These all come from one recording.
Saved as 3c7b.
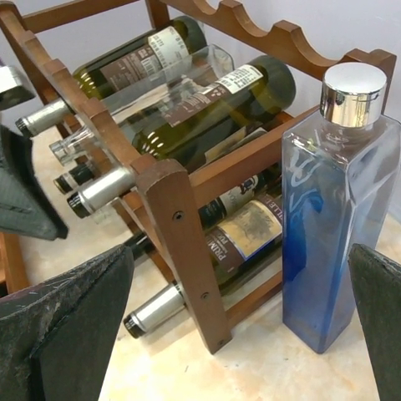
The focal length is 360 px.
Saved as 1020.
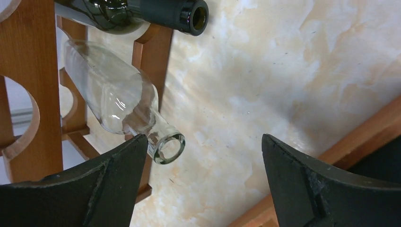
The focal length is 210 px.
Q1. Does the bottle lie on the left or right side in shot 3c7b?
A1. right

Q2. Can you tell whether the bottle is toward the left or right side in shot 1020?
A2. left

